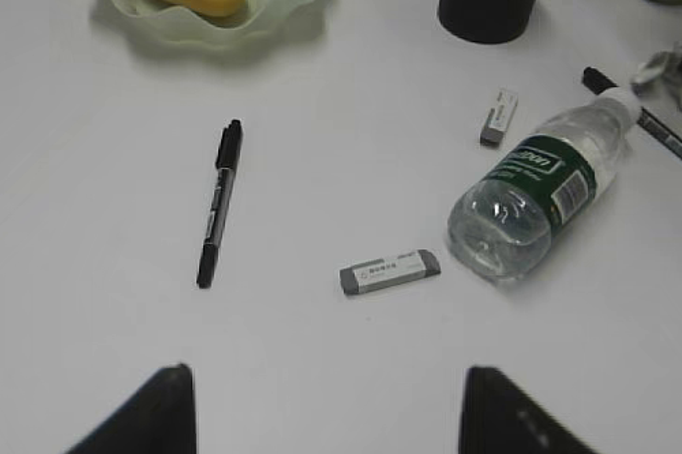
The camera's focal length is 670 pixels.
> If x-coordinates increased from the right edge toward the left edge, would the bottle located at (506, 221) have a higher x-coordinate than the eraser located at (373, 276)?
No.
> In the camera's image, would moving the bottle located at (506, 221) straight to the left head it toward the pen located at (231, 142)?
Yes.
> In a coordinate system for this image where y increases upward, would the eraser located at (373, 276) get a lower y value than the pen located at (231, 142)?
Yes.
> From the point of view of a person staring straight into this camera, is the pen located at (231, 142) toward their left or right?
Right.
